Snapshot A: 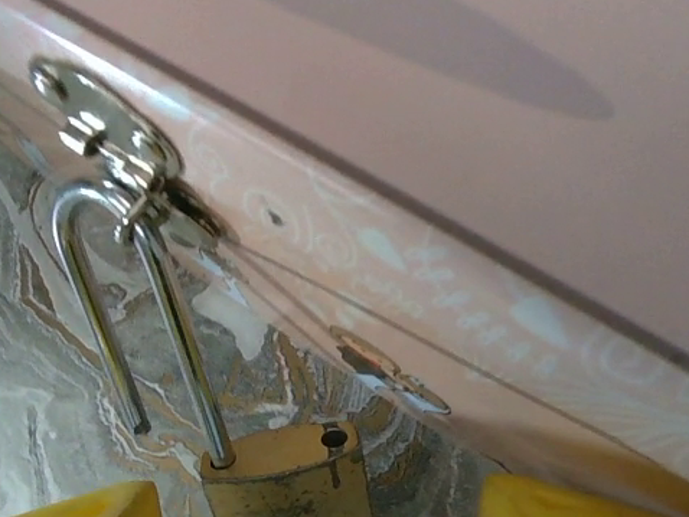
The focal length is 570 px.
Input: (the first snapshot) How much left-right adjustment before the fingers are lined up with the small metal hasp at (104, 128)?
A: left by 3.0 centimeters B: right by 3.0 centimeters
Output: A
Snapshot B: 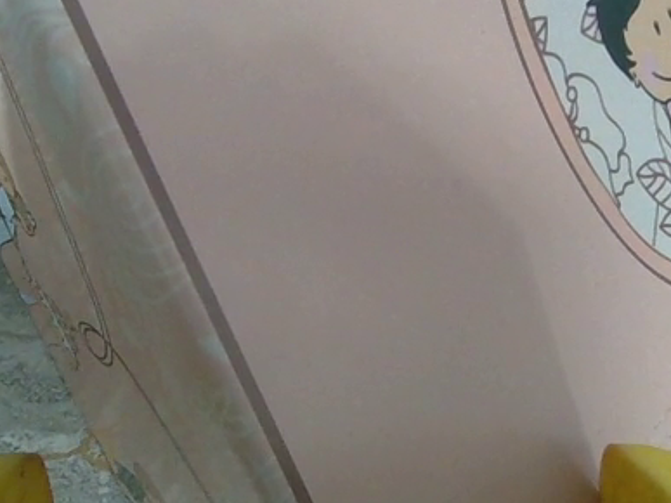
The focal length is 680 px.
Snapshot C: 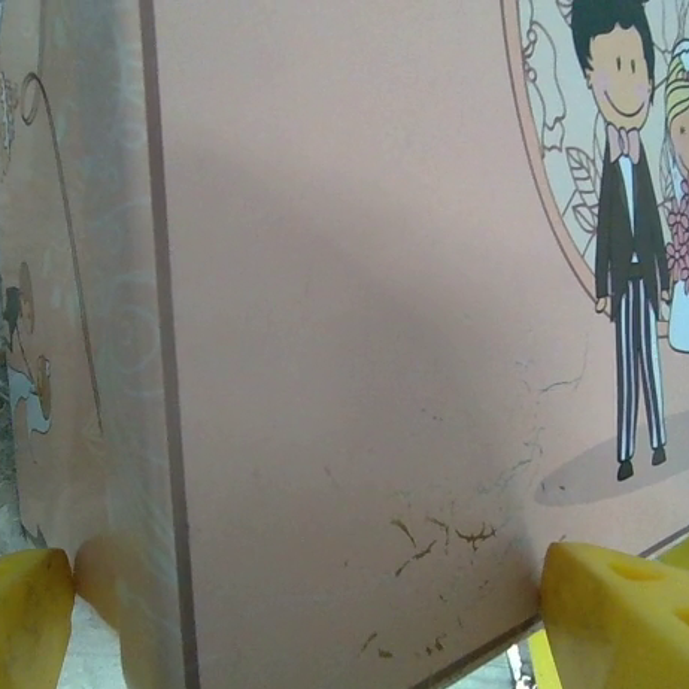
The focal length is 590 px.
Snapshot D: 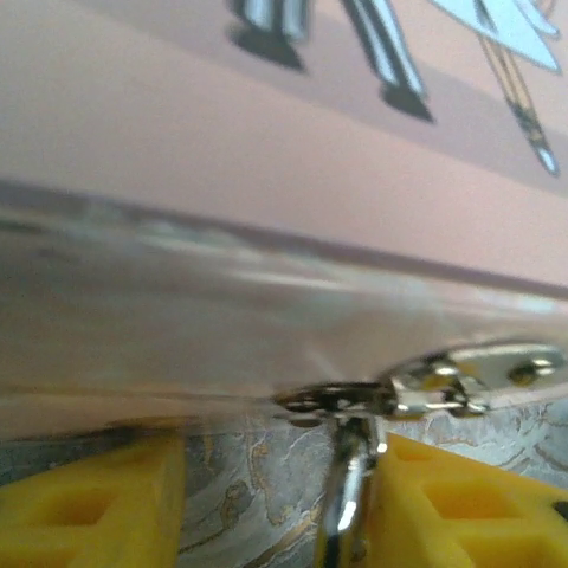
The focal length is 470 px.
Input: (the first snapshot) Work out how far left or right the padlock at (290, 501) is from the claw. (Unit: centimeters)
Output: left by 0.6 centimeters
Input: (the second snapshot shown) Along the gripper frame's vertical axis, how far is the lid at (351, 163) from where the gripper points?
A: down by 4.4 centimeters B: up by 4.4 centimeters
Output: B
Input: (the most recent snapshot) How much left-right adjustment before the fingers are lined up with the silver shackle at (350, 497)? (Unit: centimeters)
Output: right by 1.5 centimeters
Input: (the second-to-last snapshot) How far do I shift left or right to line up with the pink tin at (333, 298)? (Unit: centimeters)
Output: right by 0.4 centimeters
